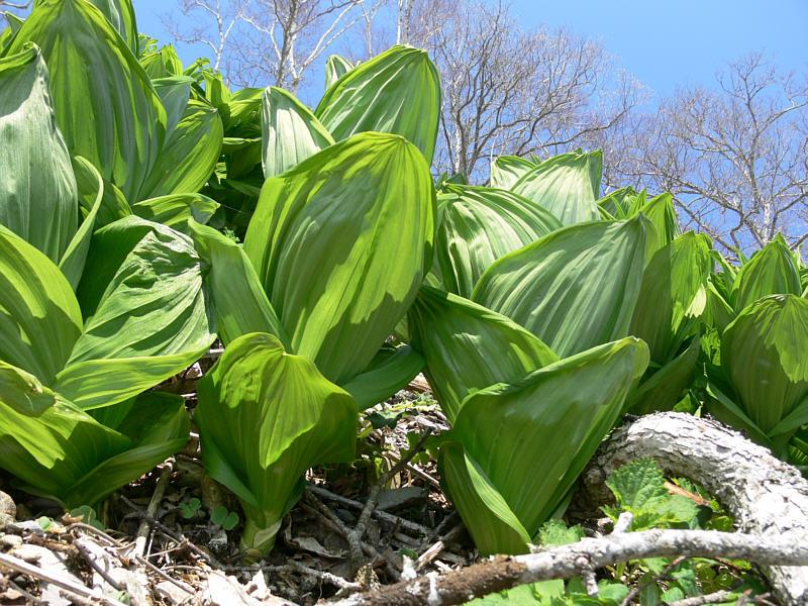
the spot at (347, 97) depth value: 4 feet.
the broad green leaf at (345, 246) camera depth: 4 feet.
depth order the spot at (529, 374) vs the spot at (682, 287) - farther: The spot at (682, 287).
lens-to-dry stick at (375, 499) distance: 4 feet.
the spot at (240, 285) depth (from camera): 4 feet.
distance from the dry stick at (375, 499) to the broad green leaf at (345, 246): 1 foot.
